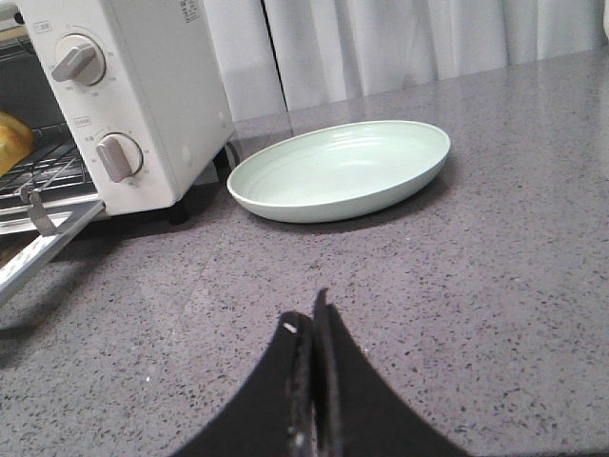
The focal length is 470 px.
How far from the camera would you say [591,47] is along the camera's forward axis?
0.68m

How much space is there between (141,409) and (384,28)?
616mm

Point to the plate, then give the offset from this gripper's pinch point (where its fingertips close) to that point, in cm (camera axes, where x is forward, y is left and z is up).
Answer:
[343, 171], offset (33.1, -3.7, 7.6)

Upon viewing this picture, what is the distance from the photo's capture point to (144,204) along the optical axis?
0.39 m

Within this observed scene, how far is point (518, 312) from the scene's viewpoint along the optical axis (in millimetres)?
233

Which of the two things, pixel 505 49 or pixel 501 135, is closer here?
pixel 501 135

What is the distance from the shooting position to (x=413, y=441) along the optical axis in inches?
2.48

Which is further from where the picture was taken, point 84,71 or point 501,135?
point 501,135

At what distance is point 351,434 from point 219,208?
38.5 centimetres

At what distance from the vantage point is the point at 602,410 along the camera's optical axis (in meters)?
0.18

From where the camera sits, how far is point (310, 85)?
0.73 metres

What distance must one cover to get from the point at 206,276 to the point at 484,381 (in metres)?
0.20

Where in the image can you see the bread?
[11,138]

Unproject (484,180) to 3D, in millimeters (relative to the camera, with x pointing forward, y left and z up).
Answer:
(373, -145, 29)

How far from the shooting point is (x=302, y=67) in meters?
0.72

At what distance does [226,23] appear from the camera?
2.278 ft

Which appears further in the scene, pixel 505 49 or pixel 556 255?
pixel 505 49

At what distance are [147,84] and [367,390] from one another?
0.35 m

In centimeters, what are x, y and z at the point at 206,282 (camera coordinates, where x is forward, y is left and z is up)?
(32.4, 6.5, -4.5)
